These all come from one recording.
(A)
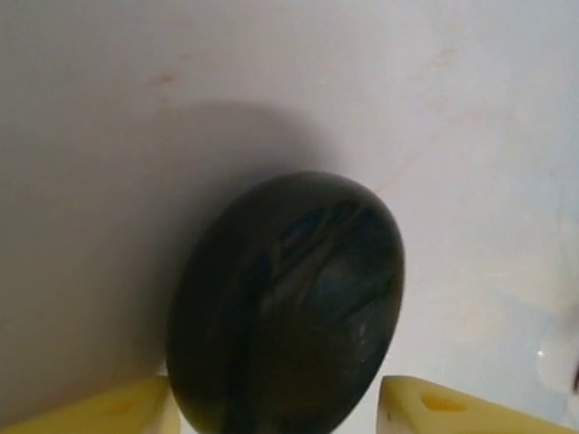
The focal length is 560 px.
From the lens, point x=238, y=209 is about 8.1cm away.
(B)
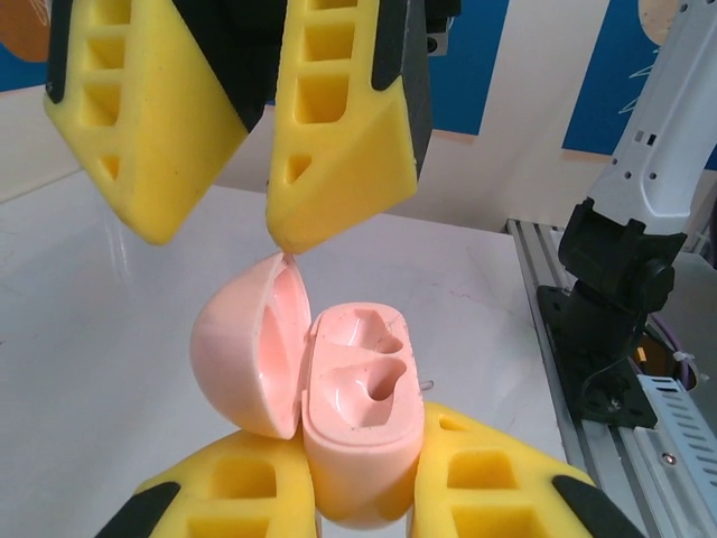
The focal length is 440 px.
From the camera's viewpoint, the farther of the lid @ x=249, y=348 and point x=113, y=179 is point x=113, y=179.
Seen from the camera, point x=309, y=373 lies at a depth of 8.0cm.
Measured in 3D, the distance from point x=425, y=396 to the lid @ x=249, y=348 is 33.0cm.
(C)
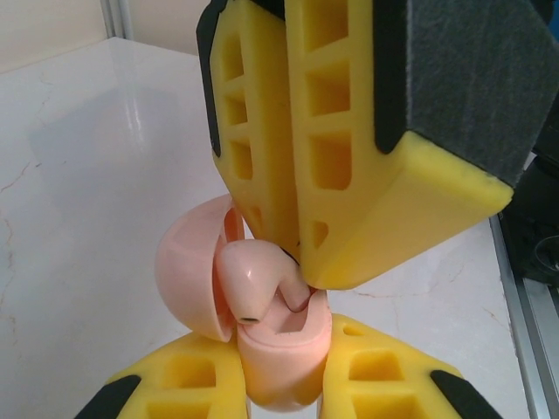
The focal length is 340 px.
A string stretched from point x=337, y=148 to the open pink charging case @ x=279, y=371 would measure 4.3cm.
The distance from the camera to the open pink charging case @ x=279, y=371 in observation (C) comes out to 6.5cm.
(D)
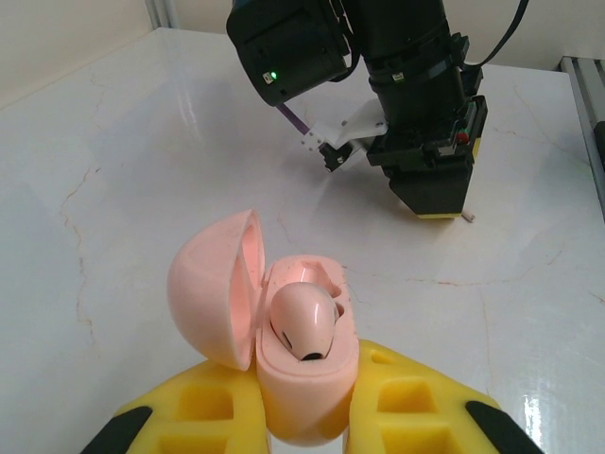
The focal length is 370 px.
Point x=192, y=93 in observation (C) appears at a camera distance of 53.9cm.
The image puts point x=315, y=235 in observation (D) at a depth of 31.4cm.
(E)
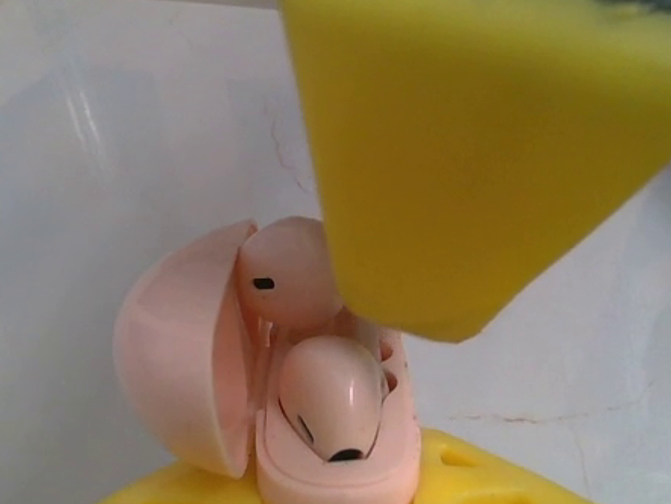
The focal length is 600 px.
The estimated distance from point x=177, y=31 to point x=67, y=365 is 41.1cm.
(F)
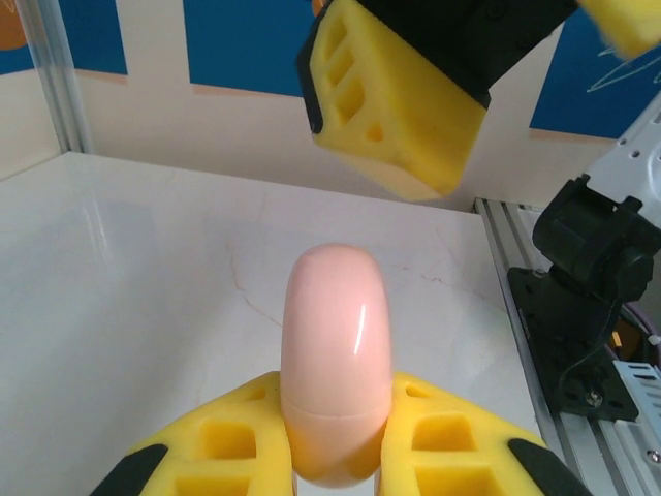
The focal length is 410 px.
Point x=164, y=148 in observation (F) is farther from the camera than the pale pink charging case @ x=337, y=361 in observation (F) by 66.8cm.
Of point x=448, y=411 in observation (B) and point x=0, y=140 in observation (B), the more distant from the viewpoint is point x=0, y=140 in observation (B).
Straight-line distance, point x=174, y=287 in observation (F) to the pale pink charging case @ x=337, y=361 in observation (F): 39.5cm.
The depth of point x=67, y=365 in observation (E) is 28.9cm.
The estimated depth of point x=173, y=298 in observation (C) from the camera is 6.6cm.
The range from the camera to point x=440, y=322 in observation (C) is 27.1cm.
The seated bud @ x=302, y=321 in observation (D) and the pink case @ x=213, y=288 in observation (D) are 1.8cm apart.
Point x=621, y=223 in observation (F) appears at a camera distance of 30.6cm.
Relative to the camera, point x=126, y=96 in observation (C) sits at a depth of 50.8cm.
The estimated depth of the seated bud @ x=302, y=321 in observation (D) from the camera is 7.0cm.
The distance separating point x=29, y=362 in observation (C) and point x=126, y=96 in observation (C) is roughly 40.1cm.
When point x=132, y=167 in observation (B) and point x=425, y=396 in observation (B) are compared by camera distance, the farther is point x=425, y=396 in observation (B).
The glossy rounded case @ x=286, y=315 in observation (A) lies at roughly 7.8cm from the camera.
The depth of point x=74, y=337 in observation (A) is 8.0cm.
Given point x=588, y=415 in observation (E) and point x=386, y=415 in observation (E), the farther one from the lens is point x=588, y=415 in observation (E).
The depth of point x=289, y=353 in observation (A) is 7.9cm.
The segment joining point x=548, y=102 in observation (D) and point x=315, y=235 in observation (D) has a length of 37.3cm.
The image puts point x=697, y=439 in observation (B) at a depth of 36.1cm.
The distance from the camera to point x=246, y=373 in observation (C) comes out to 6.9cm.
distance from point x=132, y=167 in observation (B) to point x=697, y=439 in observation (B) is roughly 45.4cm
